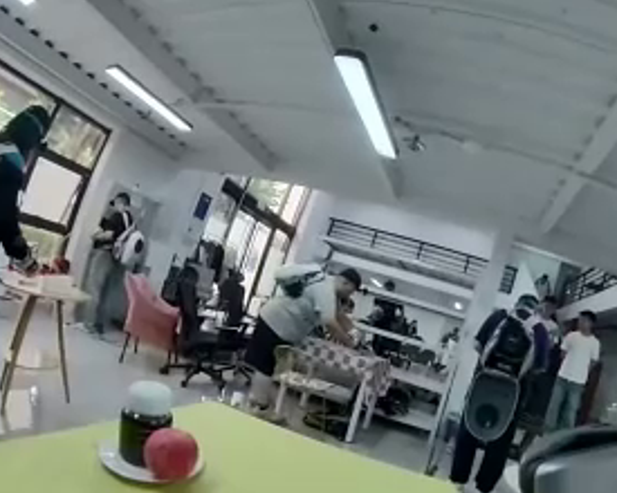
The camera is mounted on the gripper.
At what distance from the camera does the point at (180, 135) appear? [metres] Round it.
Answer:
About 5.22 m.
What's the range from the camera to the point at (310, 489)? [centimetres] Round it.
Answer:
That's 45 cm.
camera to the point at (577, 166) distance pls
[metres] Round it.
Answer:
The camera is 2.21 m from the point at (577, 166).
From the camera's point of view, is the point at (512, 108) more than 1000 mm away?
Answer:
yes
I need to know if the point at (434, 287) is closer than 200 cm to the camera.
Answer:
no
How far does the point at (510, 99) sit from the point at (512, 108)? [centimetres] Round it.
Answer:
Approximately 10 cm.
